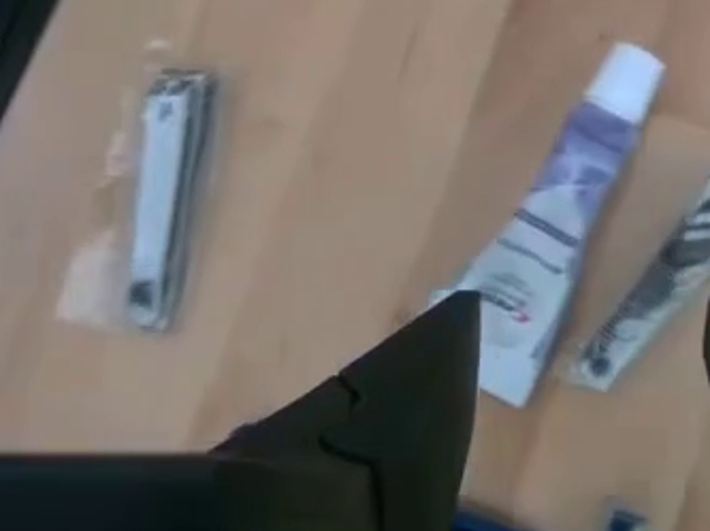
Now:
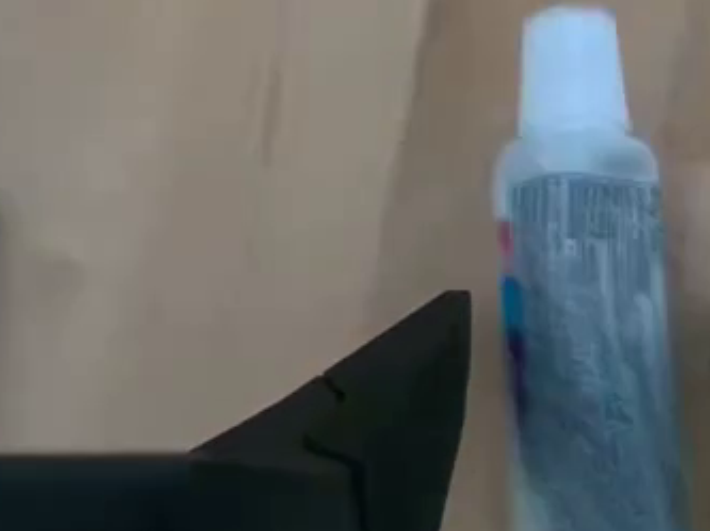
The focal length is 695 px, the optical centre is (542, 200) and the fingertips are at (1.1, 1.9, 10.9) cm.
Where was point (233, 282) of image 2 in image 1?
[373, 146]
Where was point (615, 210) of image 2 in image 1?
[619, 136]
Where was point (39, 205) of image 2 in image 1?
[263, 81]
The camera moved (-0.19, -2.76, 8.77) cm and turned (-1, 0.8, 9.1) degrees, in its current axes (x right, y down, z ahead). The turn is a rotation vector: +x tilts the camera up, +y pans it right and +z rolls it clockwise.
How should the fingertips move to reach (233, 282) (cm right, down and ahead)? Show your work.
Same point in image 1: (373, 146)
Lens distortion: small
Corrected for the turn = (373, 146) rotated by (1, -0.8, -9.1) degrees = (355, 162)
Shift in x = 355 - 233 = 122 px
Pixels from centre = 355 - 542 = -187 px
Depth = (focal length × move right - pixels from centre × move ahead) / shift = (695 × (-0.19) - (-187) × 8.77) / 122 = (-132.05 - (-1639.99)) / 122 = 1507.94 / 122 = 12.4 cm
Right of the camera = (x - centre x) × depth / focal length = (233 - 542) × 12.4 / 695 = -5.5 cm
Down from the camera = (y - centre y) × depth / focal length = (282 - 200) × 12.4 / 695 = 1.5 cm
From the fingertips = (right, down, depth) - fingertips = (-5.5, 1.5, 12.4) - (1.1, 1.9, 10.9) = (-6.6, -0.4, 1.5) cm
Is that point where the fingertips would close? no
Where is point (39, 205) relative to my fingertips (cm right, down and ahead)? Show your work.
Same point in image 1: (263, 81)
Lens distortion: small
Corrected for the turn = (263, 81) rotated by (1, -0.8, -9.1) degrees = (235, 115)
Shift in x = 235 - 39 = 196 px
Pixels from centre = 235 - 542 = -307 px
Depth = (focal length × move right - pixels from centre × move ahead) / shift = (695 × (-0.19) - (-307) × 8.77) / 196 = (-132.05 - (-2692.39)) / 196 = 2560.34 / 196 = 13.1 cm
Right of the camera = (x - centre x) × depth / focal length = (39 - 542) × 13.1 / 695 = -9.5 cm
Down from the camera = (y - centre y) × depth / focal length = (205 - 200) × 13.1 / 695 = 0.1 cm
From the fingertips = (right, down, depth) - fingertips = (-9.5, 0.1, 13.1) - (1.1, 1.9, 10.9) = (-10.6, -1.8, 2.2) cm
Is that point where the fingertips would close? no
